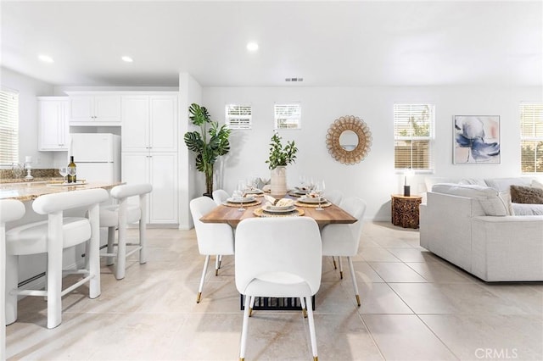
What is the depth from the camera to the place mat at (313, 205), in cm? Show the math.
Edges: (295, 205), (331, 205)
True span parallel to the image plane ≈ 31.9 cm
Apparent span = 331 − 295 = 36 px
Focal length ≈ 250 px
Depth = focal length × true span / apparent span = 250 × 31.9 / 36 = 221.5 cm
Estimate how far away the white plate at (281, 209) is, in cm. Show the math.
Edges: (262, 209), (295, 209)
True span parallel to the image plane ≈ 24.7 cm
Apparent span = 295 − 262 = 33 px
Depth = focal length × true span / apparent span = 250 × 24.7 / 33 = 187.1 cm
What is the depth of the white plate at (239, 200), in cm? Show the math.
Edges: (226, 200), (255, 199)
True span parallel to the image plane ≈ 26.3 cm
Apparent span = √((255 − 226)² + (200 − 199)²) = 29 px
Depth = focal length × true span / apparent span = 250 × 26.3 / 29 = 226.7 cm
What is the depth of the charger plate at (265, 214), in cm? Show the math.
Edges: (253, 212), (304, 213)
True span parallel to the image plane ≈ 36.8 cm
Apparent span = √((304 − 253)² + (213 − 212)²) = 51 px
Depth = focal length × true span / apparent span = 250 × 36.8 / 51 = 180.4 cm
